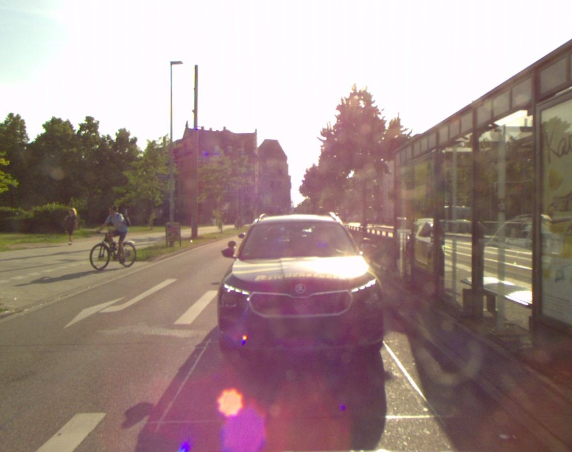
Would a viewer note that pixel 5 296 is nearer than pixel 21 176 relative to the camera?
Yes

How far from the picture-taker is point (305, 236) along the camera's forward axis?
599 centimetres

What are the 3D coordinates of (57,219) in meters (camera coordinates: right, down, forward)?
(-16.59, -0.52, 34.33)

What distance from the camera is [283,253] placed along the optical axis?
7.64 metres

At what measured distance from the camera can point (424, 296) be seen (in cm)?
737

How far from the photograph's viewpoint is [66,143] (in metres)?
51.9

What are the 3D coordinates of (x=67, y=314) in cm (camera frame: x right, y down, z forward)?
(-383, 155, 836)

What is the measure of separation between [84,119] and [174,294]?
175 feet

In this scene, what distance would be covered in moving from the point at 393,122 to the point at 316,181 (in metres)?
17.9

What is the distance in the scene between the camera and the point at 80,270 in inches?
539

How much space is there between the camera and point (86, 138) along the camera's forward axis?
181 feet

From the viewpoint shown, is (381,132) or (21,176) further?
(21,176)

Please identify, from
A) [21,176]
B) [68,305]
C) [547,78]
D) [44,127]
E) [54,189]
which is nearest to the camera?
[547,78]

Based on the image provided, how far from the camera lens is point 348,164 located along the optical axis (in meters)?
16.8

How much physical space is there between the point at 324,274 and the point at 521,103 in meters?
2.56

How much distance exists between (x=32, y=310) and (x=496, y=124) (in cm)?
826

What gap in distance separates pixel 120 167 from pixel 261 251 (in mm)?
55237

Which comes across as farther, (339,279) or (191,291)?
(191,291)

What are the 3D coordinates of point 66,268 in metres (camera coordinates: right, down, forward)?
(-6.50, 1.26, 14.10)

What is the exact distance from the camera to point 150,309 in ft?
28.4

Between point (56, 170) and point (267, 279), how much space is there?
53.7 m

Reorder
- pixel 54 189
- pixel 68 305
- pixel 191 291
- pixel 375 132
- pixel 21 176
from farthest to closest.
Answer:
pixel 54 189 → pixel 21 176 → pixel 375 132 → pixel 191 291 → pixel 68 305

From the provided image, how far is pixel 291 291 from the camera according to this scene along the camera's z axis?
15.0 ft
